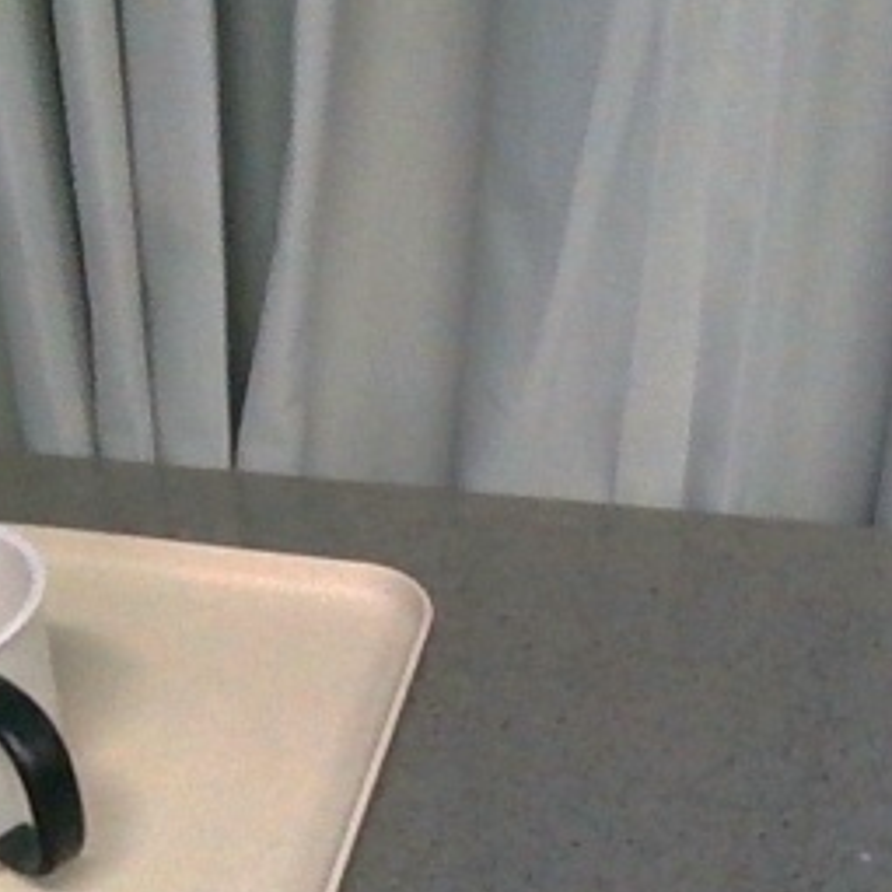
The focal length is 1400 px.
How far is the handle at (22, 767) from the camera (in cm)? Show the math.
Physical size ≈ 6.0 cm
Edge pixels: (2, 677), (45, 871)
Size in the image = sqrt((45 - 2)^2 + (871 - 677)^2) = 199 px
Depth = focal length * physical size / size in the image = 1400 * 6.0 / 199 = 42.2 cm
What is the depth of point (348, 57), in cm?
55.5
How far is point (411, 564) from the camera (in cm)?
60.6
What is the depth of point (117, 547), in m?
0.604
